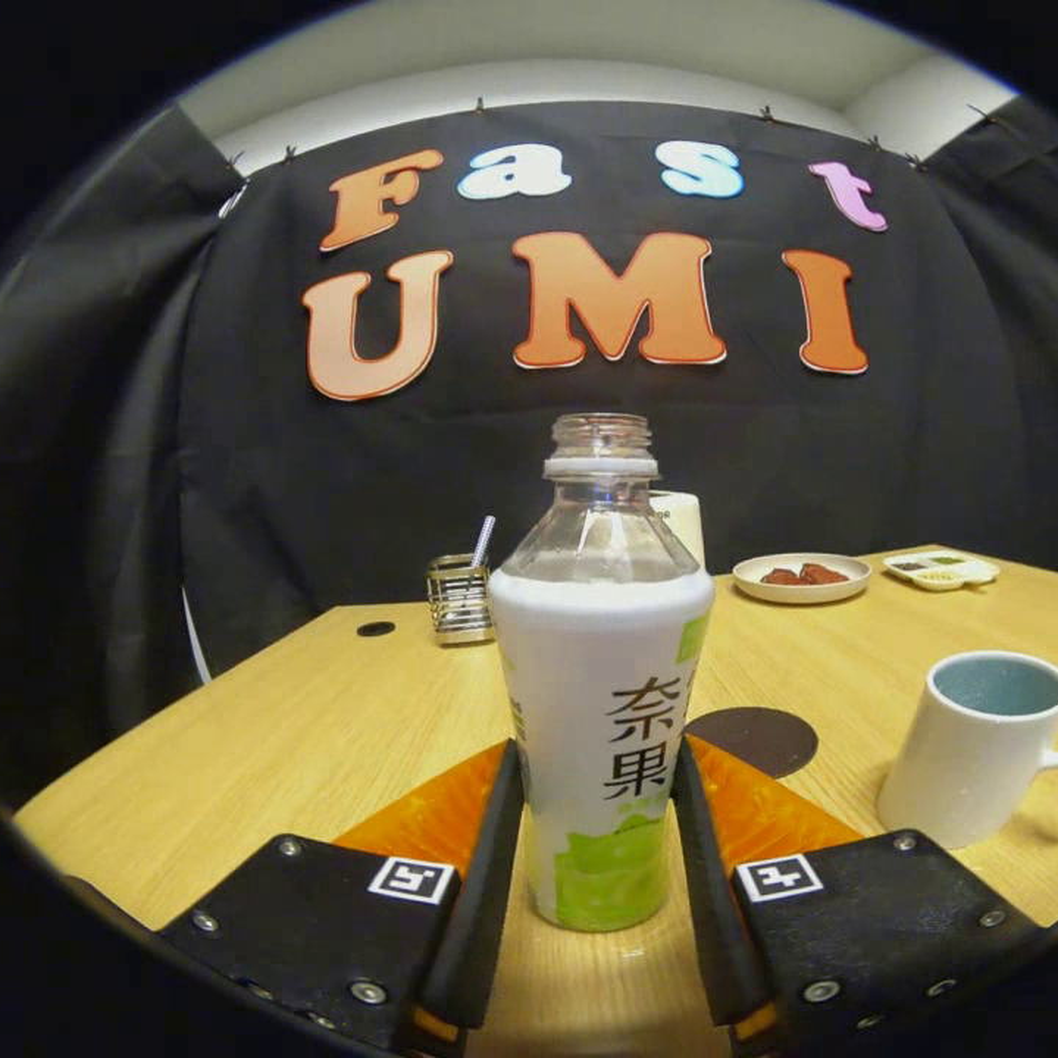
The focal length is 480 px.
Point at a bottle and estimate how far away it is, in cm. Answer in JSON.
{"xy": [604, 585], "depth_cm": 9.7}
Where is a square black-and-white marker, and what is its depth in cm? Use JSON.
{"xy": [781, 876], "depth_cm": 6.2}
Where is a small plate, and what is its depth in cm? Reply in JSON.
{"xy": [781, 592], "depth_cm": 54.4}
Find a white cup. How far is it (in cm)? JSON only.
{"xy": [676, 504], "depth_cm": 43.8}
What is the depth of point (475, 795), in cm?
10.5
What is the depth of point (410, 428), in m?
0.71
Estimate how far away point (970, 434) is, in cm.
80.6
